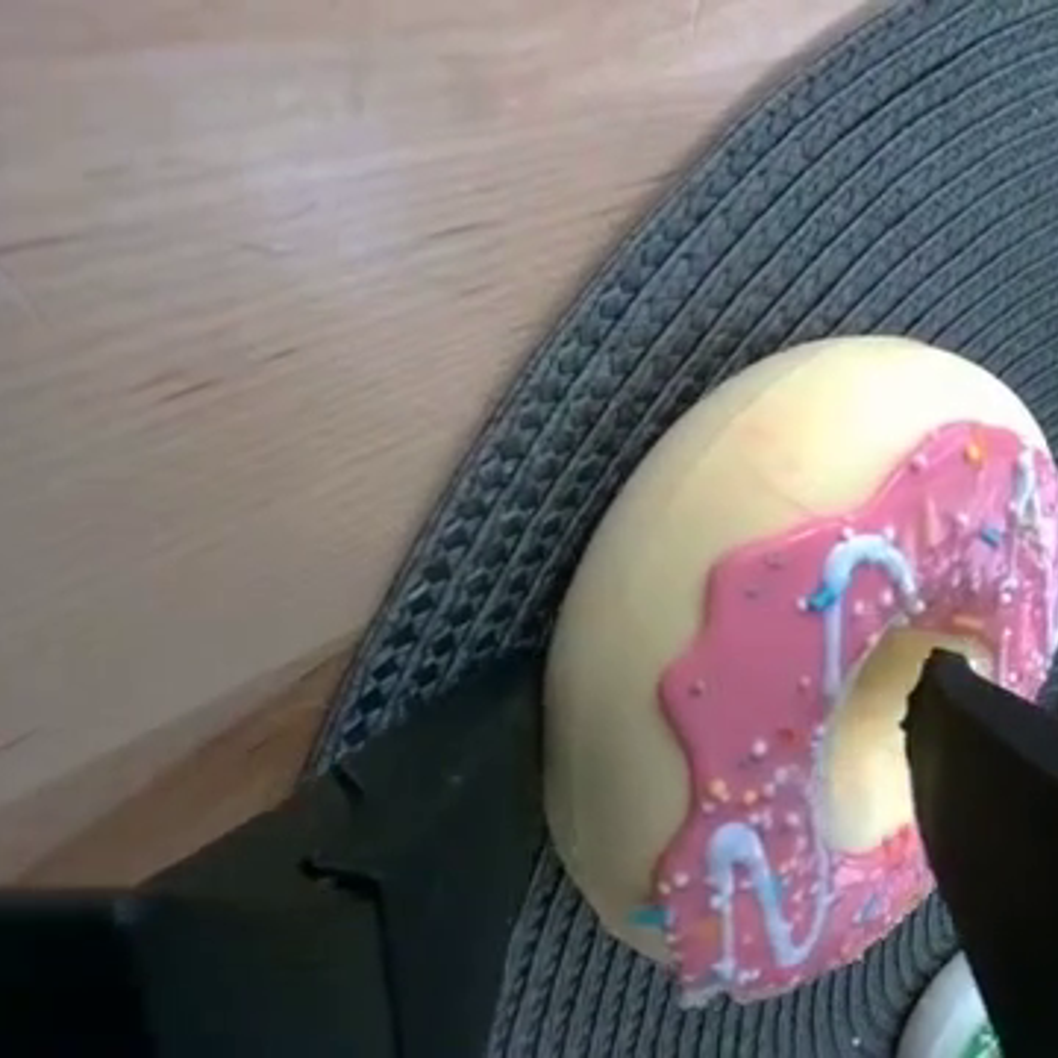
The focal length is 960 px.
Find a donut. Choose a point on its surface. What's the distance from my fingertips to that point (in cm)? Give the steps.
Where the fingertips would meet: pixel (741, 704), depth ≈ 11.0 cm
Donut: pixel (833, 533), depth ≈ 9.6 cm
Forward = object depth - fingertip depth = 9.6 - 11.0 = -1.4 cm
Right of the fingertips ≈ 0.8 cm
Down from the fingertips ≈ -1.9 cm
Distance = sqrt(forward^2 + right^2 + down^2) = sqrt((-1.4)^2 + 0.8^2 + (-1.9)^2) = 2.5 cm
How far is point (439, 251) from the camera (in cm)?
8.9
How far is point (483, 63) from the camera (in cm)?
8.6
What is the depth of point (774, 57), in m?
0.11
